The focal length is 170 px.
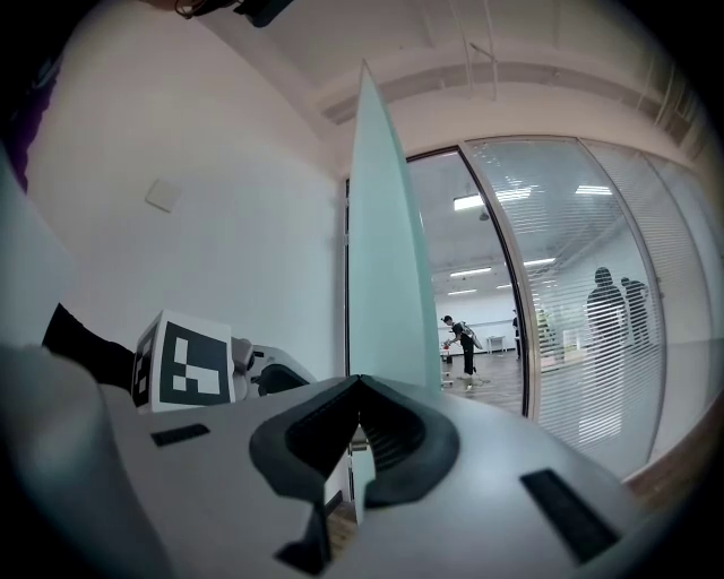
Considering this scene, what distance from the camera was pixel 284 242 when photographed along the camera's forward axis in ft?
2.317

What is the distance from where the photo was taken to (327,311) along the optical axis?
3.013 feet

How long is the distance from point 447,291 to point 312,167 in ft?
14.230

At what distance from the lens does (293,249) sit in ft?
2.473

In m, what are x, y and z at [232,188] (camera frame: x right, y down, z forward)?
(-0.472, -0.370, 0.475)

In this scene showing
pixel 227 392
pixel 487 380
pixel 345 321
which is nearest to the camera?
pixel 227 392

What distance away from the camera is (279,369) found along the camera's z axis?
18.3 cm

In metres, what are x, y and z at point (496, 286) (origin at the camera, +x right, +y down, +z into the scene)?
(3.644, -0.097, 3.973)

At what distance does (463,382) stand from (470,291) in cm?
237.4

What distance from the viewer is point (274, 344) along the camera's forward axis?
59.2 centimetres

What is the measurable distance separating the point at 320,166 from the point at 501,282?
200.06 inches

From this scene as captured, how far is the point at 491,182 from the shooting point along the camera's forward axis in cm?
74.7

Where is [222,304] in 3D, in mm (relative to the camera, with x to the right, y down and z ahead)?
(-430, 45, 436)

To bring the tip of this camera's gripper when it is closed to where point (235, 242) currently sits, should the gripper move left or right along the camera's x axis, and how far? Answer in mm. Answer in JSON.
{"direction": "left", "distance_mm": 428}

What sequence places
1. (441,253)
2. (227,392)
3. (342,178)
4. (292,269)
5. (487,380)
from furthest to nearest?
1. (441,253)
2. (487,380)
3. (342,178)
4. (292,269)
5. (227,392)

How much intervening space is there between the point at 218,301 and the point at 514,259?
3.835 feet

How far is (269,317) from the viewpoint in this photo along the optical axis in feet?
1.953

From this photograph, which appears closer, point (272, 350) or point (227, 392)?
point (227, 392)

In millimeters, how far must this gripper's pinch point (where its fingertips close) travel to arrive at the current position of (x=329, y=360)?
846

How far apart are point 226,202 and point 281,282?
365 millimetres

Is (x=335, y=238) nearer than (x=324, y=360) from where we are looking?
No

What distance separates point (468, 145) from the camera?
848 mm

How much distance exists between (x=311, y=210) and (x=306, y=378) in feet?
3.040

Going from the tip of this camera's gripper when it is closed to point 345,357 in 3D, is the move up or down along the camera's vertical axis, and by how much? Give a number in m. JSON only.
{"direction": "down", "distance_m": 0.323}

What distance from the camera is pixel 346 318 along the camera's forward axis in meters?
0.962

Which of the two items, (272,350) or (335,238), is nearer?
(272,350)

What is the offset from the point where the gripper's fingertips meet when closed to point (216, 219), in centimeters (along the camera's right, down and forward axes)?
(-46.4, -28.0, 32.2)
